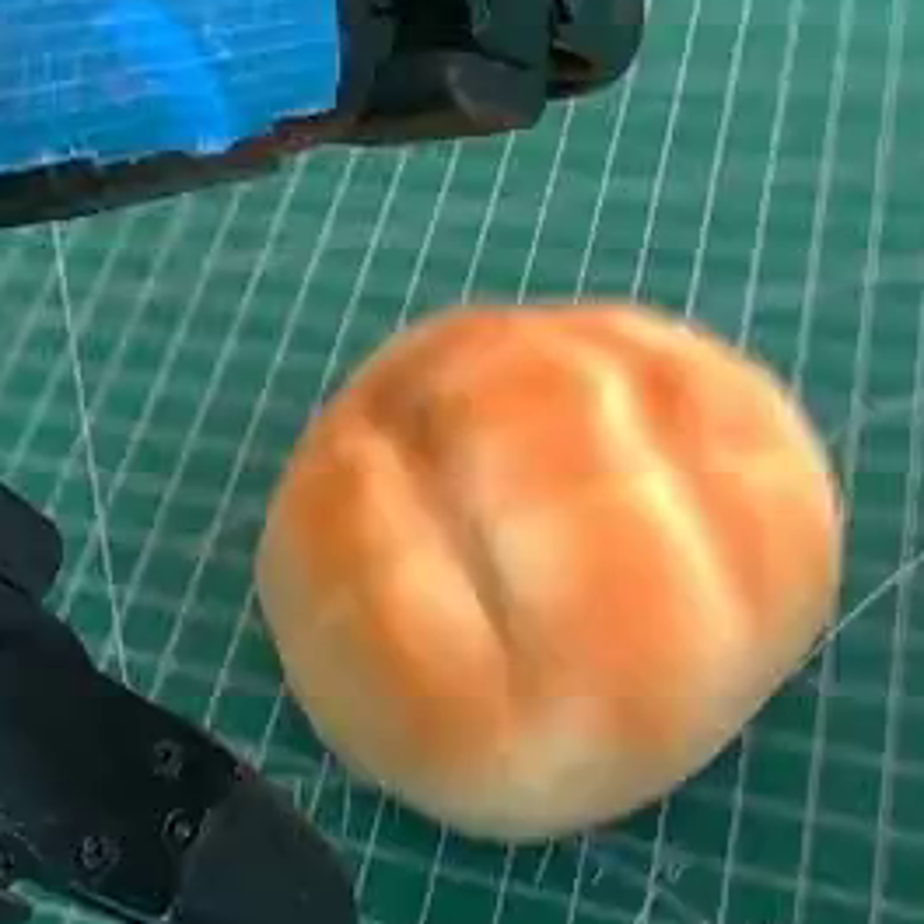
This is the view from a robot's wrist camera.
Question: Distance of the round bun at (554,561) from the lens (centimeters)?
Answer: Somewhere near 16.6 cm.

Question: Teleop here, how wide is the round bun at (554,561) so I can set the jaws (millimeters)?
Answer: About 69 mm.

